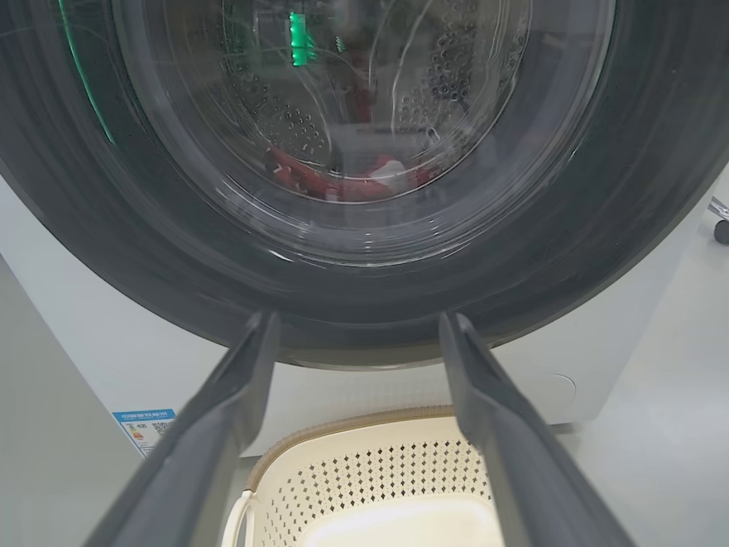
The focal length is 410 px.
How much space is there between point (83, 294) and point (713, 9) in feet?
1.512

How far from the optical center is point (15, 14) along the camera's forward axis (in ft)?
0.628

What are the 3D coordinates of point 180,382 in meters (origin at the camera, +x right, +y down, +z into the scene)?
(-0.186, 0.111, 0.403)

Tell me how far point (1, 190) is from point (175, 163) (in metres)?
0.118

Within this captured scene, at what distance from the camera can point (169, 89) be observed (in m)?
0.269

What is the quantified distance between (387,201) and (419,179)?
1.30 inches

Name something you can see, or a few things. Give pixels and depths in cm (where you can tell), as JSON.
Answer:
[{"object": "drum", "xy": [450, 74]}, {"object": "clothes", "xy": [351, 183], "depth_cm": 34.8}]

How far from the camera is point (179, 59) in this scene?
0.266 meters

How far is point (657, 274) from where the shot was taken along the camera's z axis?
1.118 ft

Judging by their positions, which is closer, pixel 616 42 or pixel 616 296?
pixel 616 42

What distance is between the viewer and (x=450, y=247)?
31.9cm

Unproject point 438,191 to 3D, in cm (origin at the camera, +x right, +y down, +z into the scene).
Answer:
(6.2, -6.9, 34.2)

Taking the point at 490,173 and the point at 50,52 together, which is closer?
the point at 50,52

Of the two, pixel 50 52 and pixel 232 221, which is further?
pixel 232 221

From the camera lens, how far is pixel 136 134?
26.2 cm

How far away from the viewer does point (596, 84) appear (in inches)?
10.16

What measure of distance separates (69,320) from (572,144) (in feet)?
1.409

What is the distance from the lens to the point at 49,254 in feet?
0.993
